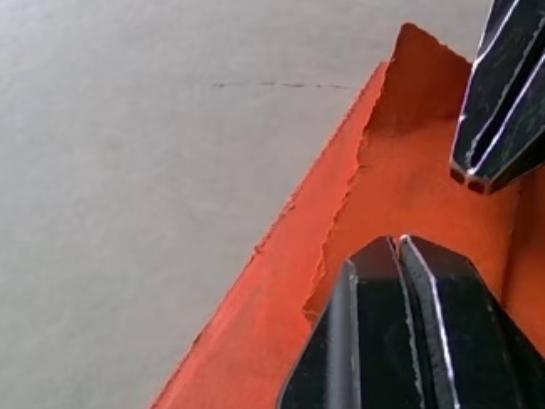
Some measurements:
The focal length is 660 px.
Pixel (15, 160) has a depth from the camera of fourteen centimetres.
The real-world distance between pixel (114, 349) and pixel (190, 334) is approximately one centimetre.
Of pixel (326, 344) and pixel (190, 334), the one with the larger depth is pixel (190, 334).
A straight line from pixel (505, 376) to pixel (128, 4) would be sixteen centimetres long.
